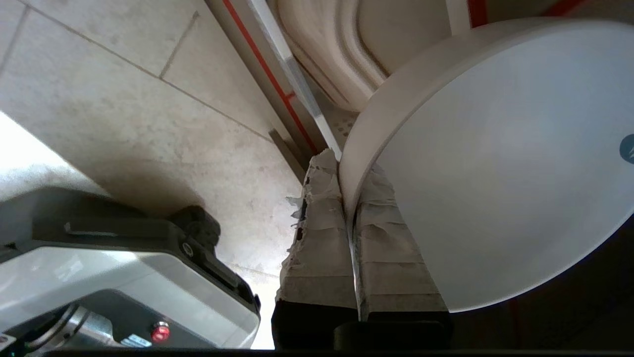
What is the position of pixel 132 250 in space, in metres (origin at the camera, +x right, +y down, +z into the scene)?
(-0.250, 0.091, 0.433)

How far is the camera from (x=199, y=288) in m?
0.502

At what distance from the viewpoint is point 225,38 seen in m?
0.470

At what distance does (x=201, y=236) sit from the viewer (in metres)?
0.603

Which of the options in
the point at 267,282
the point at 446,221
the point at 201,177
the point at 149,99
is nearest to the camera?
the point at 446,221

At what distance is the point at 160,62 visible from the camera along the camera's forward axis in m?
0.551

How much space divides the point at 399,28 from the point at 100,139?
0.558 metres

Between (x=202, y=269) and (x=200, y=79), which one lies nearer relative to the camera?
(x=202, y=269)

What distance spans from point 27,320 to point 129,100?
14.07 inches

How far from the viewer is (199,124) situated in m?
0.628

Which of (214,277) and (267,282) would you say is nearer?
(214,277)

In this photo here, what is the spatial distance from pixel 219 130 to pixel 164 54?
0.546 ft

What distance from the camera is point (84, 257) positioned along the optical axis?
41.6 cm

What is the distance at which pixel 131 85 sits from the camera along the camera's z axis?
550 millimetres

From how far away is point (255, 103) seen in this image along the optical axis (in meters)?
0.651

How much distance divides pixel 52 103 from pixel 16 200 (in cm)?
17.0

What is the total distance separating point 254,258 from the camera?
850 mm

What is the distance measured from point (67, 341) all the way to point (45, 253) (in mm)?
198

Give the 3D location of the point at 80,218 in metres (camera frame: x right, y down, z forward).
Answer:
(-0.335, 0.051, 0.452)

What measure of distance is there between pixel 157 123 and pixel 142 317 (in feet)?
1.102

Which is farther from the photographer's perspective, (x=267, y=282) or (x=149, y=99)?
(x=267, y=282)

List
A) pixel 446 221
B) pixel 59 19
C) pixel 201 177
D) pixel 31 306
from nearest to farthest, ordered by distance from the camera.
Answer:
1. pixel 446 221
2. pixel 31 306
3. pixel 59 19
4. pixel 201 177

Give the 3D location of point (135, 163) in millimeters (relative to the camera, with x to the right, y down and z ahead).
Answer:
(-351, -36, 617)
